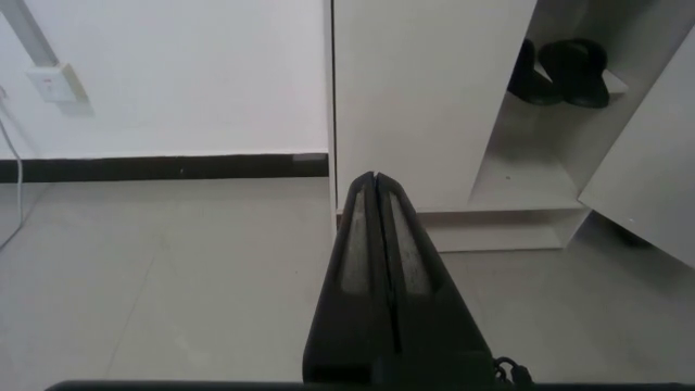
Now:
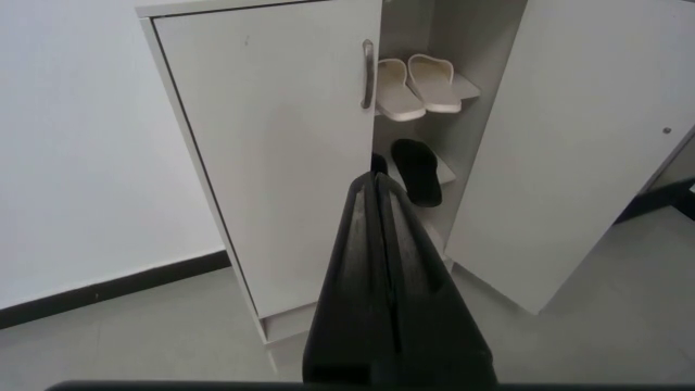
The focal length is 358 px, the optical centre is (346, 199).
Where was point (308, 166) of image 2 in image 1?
out of view
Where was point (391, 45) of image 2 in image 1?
out of view
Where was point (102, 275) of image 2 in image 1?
[191, 148]
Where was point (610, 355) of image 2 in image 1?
out of view
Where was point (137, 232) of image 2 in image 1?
[233, 105]
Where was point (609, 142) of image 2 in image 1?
out of view
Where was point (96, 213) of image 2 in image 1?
[200, 68]
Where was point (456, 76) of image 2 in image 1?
out of view
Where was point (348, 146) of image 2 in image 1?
out of view
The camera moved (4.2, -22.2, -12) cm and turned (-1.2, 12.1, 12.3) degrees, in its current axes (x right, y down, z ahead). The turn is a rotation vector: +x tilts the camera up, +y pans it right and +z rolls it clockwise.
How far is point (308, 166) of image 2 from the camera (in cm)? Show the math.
Match in image 1: out of view, so can't triangulate
Estimated depth ~ 50.5 cm
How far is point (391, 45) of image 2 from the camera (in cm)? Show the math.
Match in image 1: out of view, so can't triangulate
Estimated depth ~ 71.8 cm
